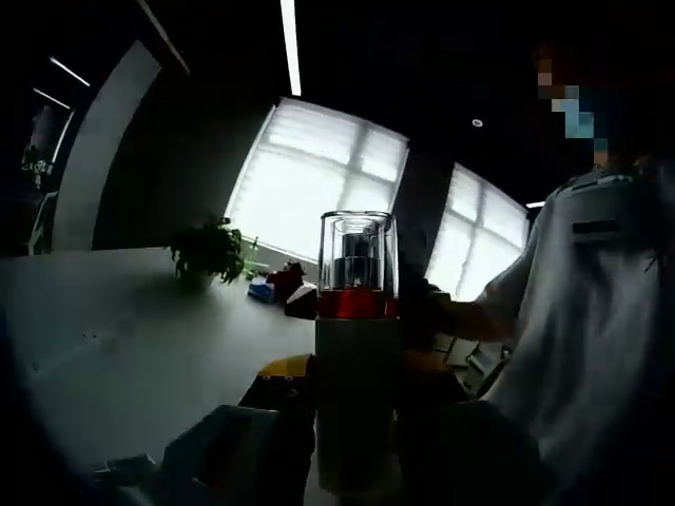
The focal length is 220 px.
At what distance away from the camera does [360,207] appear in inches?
99.13

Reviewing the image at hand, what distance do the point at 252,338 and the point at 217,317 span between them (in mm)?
162

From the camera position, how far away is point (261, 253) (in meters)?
2.357

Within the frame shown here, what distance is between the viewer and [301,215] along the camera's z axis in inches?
96.38

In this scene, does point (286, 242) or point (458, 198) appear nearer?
point (286, 242)

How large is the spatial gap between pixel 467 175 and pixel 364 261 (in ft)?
10.781

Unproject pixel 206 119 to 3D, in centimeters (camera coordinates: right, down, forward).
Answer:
(-167.4, -164.1, 200.7)

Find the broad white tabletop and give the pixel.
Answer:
(116, 337)

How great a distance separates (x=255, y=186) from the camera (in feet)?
7.761

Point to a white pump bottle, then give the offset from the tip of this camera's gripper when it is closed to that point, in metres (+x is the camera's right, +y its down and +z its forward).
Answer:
[357,395], offset (0.010, 0.019, -0.032)

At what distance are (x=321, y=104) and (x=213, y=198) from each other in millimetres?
1728

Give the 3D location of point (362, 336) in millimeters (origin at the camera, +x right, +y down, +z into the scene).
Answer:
(9, 38, 95)

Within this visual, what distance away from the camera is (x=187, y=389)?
0.312m

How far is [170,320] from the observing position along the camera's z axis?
1.687 ft

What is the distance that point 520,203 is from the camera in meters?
2.757

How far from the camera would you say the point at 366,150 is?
2.506 m

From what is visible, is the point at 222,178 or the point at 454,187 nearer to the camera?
the point at 222,178

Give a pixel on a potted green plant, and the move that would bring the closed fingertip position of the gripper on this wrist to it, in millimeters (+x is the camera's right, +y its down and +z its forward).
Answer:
(206, 253), offset (-561, -48, 680)

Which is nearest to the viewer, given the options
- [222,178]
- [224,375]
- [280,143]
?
[224,375]

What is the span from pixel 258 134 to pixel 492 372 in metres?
3.462
